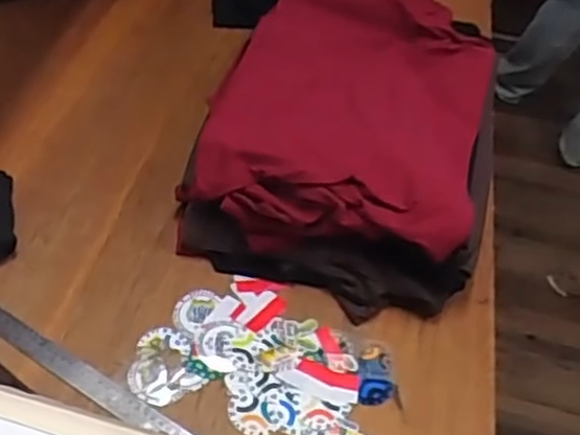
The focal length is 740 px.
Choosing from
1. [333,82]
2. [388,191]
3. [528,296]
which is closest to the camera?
[388,191]

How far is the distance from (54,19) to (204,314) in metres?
0.598

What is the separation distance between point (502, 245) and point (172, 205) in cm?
132.1

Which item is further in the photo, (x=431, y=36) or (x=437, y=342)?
(x=431, y=36)

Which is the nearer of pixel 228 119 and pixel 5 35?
pixel 228 119

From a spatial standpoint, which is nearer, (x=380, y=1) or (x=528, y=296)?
(x=380, y=1)

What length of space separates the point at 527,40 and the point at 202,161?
1.728m

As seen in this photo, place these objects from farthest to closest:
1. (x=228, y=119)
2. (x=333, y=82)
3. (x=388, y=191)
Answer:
(x=333, y=82) → (x=228, y=119) → (x=388, y=191)

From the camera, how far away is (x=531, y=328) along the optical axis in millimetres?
1870

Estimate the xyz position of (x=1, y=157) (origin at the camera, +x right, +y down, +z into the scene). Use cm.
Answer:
(-38.5, -8.0, 96.0)

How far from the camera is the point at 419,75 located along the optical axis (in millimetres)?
1104

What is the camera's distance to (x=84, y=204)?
910mm

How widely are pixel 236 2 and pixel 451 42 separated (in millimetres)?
378

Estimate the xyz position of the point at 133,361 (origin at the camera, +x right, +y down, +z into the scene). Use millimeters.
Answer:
(-167, 153, 783)

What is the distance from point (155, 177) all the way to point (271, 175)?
0.218 meters

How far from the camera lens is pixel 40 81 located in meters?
1.071

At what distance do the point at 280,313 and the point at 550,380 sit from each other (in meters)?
1.150

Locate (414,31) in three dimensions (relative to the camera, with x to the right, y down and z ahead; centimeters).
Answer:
(18.7, -28.1, 112.8)

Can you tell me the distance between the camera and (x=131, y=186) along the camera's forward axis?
0.958 m

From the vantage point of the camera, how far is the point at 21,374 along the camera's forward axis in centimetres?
75.9

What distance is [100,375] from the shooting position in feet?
2.530

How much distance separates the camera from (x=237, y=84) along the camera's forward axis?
97.4 cm

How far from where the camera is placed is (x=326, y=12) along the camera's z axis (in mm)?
1106
